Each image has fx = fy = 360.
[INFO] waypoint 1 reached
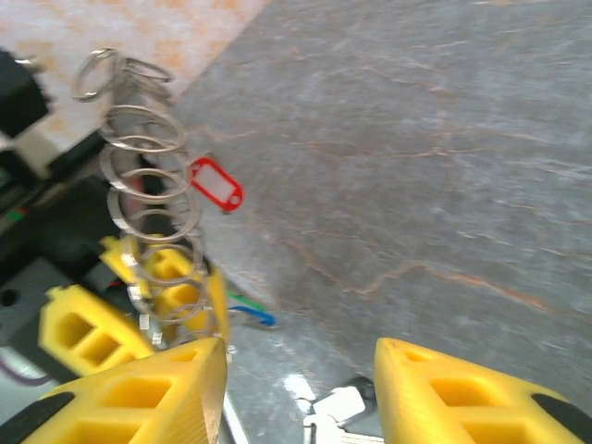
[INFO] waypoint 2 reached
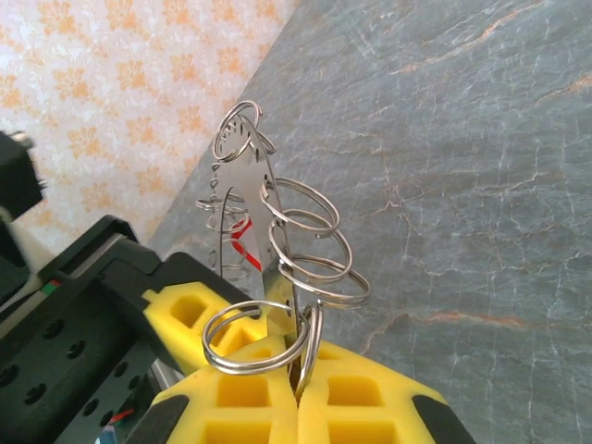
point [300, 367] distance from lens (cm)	7.3
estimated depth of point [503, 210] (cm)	23.3
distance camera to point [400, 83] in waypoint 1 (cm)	33.3
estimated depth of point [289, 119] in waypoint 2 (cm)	49.2
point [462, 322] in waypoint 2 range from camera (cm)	21.8
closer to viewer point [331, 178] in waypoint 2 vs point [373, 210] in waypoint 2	point [373, 210] in waypoint 2
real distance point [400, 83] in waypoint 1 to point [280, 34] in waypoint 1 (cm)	25.0
